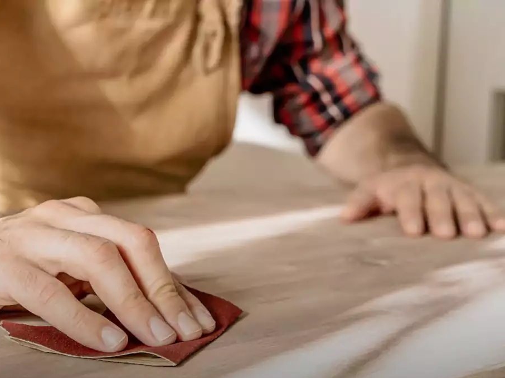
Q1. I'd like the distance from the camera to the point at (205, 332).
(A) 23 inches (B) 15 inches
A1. (A) 23 inches

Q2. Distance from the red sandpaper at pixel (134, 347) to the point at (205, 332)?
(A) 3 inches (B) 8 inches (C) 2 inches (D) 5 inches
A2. (C) 2 inches

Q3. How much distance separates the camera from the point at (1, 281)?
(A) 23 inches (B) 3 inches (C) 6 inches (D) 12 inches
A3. (A) 23 inches

